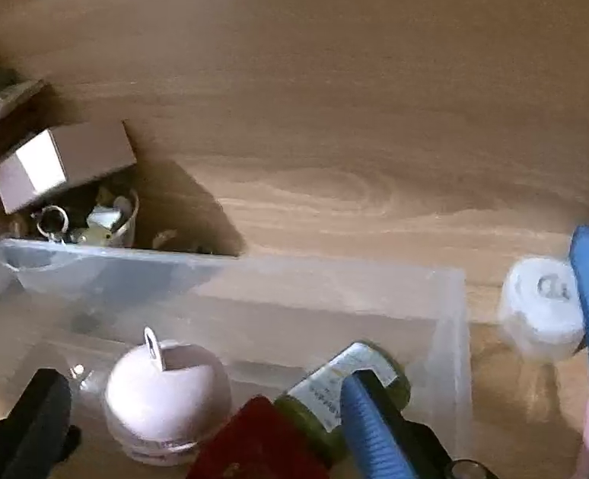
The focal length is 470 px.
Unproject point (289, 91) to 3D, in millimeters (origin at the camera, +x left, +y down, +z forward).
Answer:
(1, -87, 269)

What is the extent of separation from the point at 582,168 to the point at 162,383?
260mm

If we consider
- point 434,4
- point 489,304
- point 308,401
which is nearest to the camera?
point 308,401

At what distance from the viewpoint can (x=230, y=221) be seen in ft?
1.096

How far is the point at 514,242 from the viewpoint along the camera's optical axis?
283 mm

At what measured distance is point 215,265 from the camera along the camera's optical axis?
0.725 feet

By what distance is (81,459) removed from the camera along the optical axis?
208 mm

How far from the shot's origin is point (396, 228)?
302 mm

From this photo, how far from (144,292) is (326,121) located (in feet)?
0.474

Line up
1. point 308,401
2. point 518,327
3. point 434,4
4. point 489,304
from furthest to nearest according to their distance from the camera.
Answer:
point 489,304
point 518,327
point 434,4
point 308,401

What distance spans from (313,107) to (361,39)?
5.2 centimetres

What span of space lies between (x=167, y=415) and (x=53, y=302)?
0.143 meters

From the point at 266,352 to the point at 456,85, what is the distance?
0.601 feet

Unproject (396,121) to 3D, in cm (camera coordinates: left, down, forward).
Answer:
(-6.0, -6.8, 26.3)

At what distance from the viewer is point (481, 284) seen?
0.987 ft

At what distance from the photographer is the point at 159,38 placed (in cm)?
26.6

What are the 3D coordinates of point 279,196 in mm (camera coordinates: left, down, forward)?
(10, -28, 313)

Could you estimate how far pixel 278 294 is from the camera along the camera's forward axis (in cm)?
22.7

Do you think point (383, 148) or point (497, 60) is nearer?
point (497, 60)

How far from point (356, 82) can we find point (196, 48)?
9.8 cm

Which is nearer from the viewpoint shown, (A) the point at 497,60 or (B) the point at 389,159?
(A) the point at 497,60

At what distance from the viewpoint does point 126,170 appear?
1.080 feet

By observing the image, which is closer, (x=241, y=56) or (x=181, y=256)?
(x=181, y=256)
